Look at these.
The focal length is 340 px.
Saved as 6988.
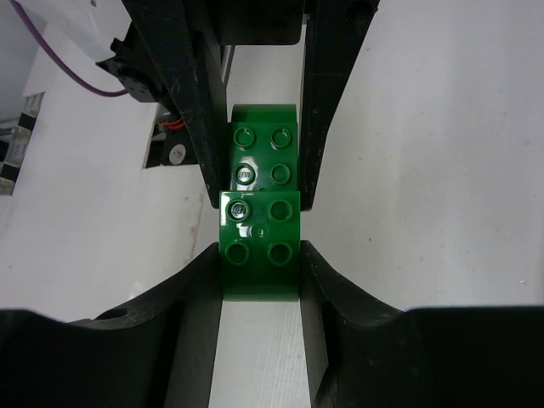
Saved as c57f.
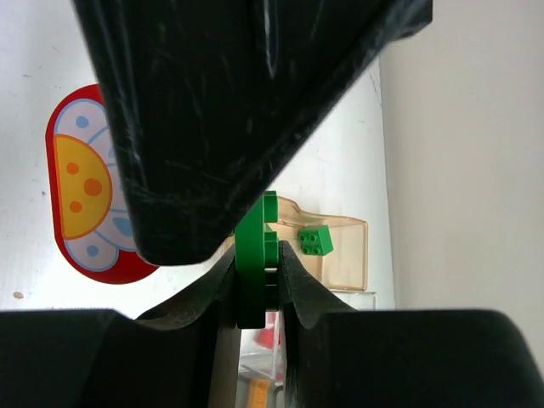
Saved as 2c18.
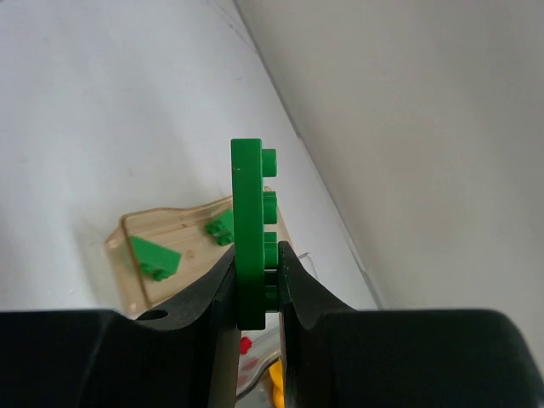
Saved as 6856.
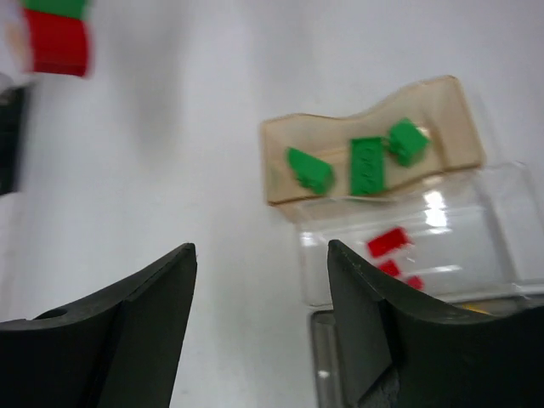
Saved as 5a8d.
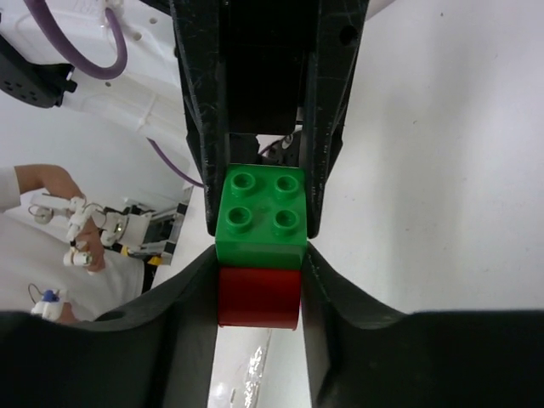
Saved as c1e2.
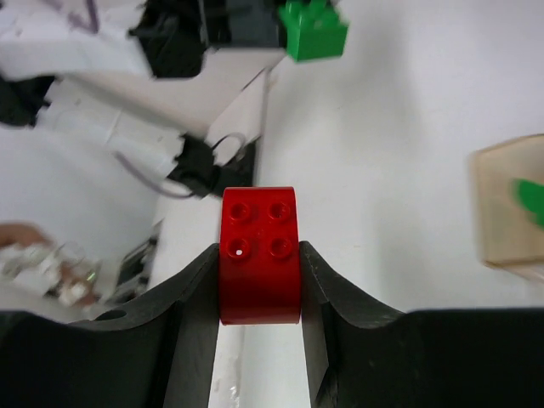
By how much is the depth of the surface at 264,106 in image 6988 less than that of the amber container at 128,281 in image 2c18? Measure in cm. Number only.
14.8
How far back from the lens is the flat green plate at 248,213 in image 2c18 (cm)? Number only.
11.2
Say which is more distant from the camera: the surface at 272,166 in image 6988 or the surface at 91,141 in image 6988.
surface at 91,141 in image 6988
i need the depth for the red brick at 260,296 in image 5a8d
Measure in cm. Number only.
12.7
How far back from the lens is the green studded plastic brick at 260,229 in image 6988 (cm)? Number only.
13.2
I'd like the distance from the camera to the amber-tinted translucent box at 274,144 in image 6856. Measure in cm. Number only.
30.8
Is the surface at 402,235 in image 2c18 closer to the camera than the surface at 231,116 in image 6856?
Nope.
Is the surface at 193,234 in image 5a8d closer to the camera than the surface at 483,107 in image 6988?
Nope.
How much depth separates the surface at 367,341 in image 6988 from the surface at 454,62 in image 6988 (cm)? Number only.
28.2
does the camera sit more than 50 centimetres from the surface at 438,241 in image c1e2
Nope.
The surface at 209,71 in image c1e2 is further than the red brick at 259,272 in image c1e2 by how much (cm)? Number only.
64.8
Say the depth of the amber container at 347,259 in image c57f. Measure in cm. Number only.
40.9
